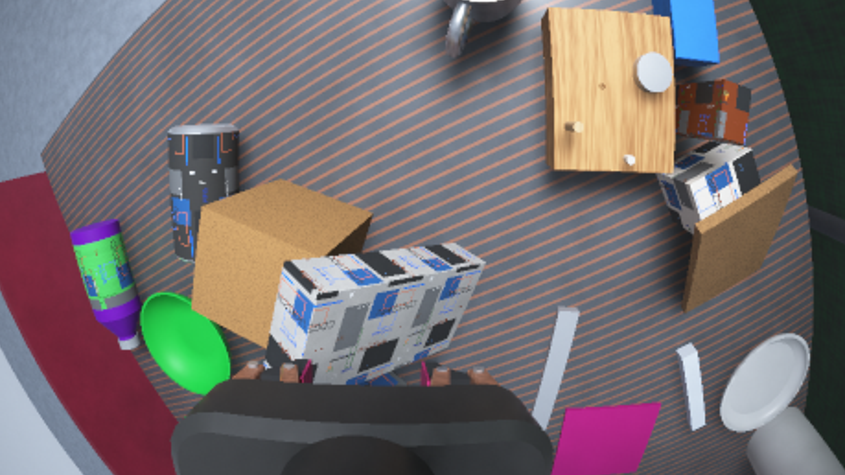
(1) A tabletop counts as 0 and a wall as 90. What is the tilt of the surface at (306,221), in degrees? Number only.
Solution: 90
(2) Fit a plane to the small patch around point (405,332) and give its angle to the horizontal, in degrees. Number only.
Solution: 58
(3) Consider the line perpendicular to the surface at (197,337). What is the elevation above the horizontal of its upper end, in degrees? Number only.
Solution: 90
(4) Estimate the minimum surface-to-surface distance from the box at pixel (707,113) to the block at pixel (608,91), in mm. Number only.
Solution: 6
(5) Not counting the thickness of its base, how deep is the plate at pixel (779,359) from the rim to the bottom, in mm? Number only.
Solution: 13
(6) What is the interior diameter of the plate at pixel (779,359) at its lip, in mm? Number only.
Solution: 124
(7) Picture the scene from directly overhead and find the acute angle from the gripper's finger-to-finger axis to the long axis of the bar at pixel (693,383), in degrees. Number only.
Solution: 59
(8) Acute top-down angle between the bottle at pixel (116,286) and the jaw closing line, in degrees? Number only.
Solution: 81
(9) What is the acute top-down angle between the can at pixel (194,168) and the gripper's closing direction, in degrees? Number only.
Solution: 87
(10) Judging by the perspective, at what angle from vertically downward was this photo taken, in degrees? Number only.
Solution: 19
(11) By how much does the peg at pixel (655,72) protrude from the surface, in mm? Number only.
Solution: 11
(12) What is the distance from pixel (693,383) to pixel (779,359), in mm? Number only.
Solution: 134
